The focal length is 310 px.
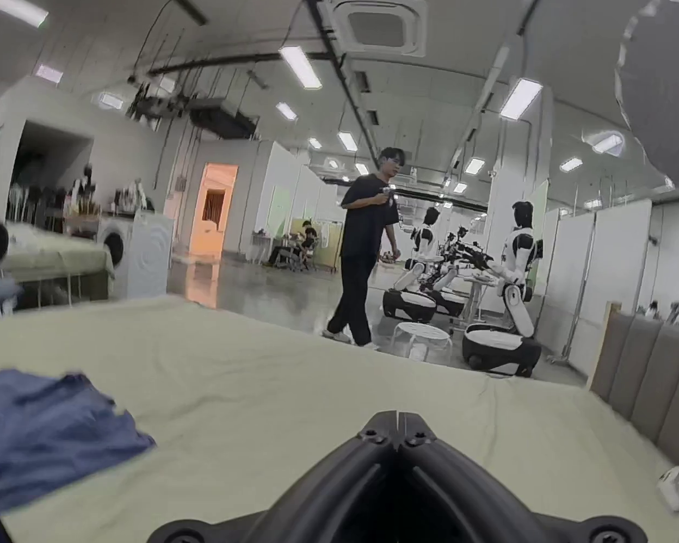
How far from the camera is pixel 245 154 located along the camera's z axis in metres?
7.57

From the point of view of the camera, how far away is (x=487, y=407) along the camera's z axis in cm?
75.0

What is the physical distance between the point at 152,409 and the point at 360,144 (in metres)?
9.08

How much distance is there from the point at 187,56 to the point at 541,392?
943.8cm

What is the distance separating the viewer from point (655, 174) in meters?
5.39

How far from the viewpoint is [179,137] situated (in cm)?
703.8

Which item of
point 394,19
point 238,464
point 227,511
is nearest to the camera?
point 227,511

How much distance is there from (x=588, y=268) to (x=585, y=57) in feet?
14.60

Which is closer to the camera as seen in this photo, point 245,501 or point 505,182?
point 245,501

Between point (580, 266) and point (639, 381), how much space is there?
2.91 m

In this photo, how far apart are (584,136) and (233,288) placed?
859.0 centimetres

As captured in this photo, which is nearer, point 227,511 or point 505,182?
point 227,511

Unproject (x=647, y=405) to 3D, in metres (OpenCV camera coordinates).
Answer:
(0.896, 0.398, 0.539)

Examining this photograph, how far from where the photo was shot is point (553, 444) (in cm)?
54.2

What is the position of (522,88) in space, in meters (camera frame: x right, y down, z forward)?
(2.346, -2.551, 3.233)

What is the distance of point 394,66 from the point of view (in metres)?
6.23

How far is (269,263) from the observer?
7658 millimetres

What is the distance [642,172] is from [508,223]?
5.66 meters

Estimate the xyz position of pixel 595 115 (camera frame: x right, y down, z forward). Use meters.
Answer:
(6.040, -4.028, 5.169)

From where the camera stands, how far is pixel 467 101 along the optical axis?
654.6 cm

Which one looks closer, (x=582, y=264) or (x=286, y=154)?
(x=582, y=264)

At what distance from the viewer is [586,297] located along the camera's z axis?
8.477 ft

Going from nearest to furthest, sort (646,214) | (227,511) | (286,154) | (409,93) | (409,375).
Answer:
(227,511), (409,375), (646,214), (409,93), (286,154)
